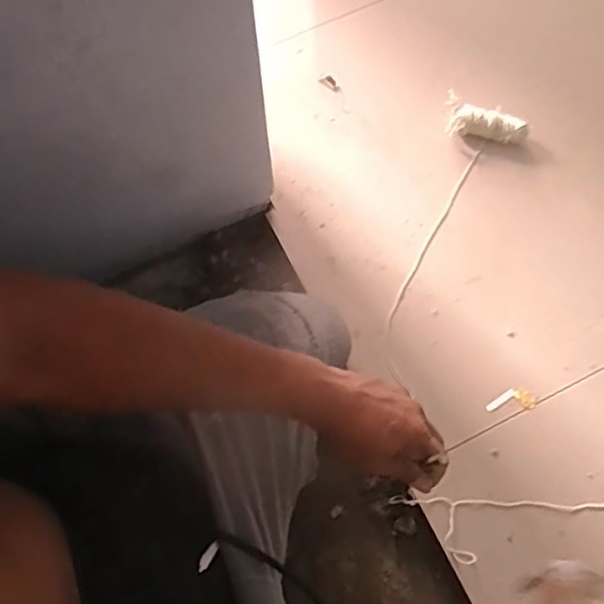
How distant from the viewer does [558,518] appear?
631 millimetres

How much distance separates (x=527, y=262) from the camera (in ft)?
2.394

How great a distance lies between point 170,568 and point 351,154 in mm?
552

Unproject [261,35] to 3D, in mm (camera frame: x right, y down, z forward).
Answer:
(-55, -366, 810)

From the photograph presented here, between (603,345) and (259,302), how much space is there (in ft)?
1.347

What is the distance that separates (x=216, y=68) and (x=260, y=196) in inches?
9.26

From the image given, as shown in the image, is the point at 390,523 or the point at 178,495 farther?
the point at 390,523

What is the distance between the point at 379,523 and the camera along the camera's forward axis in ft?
2.198

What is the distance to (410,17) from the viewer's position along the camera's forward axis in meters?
0.847

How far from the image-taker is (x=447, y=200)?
2.487 feet

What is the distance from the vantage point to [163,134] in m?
0.541

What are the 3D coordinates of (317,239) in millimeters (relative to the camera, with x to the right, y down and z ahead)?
(19, -78, 746)

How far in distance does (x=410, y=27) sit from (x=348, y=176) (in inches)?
10.16

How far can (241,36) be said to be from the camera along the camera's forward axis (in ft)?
1.547

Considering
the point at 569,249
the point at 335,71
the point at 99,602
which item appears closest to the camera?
the point at 99,602

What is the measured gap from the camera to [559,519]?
63.0 centimetres

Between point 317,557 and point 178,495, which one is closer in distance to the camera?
point 178,495

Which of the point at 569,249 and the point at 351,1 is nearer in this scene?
the point at 569,249

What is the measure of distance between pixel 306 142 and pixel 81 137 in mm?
349

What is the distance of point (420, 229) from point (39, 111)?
1.510 ft

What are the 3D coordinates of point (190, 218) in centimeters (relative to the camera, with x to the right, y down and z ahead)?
(-13.1, -9.8, 69.3)

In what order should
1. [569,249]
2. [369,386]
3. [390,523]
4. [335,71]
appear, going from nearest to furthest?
[369,386] → [390,523] → [569,249] → [335,71]

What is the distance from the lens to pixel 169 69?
1.560 ft
